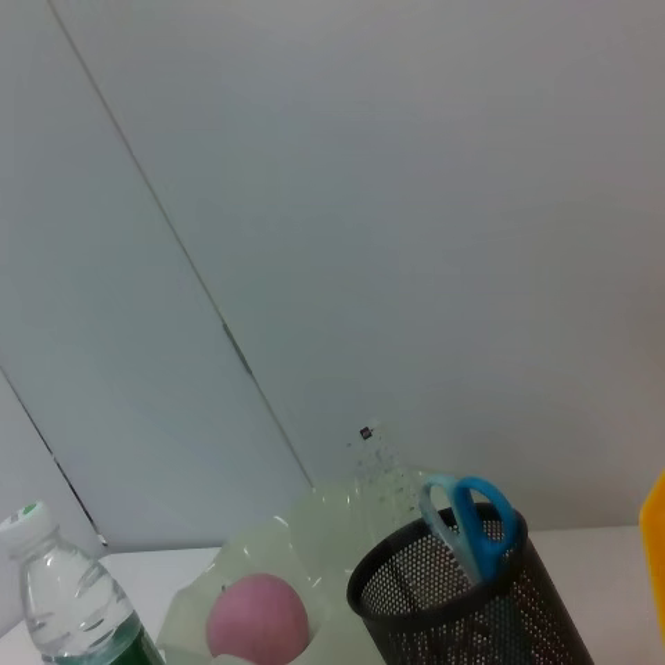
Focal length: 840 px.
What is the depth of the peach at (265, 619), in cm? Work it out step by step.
Physical span ≈ 6.3 cm
Opposite edges: (208, 619), (306, 619)
Apparent span = 306 - 208 = 98 px
Distance = focal length · physical span / apparent span = 840 · 6.3 / 98 = 54.0 cm
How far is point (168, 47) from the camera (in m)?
0.576
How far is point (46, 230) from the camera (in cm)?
78.3
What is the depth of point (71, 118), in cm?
68.2
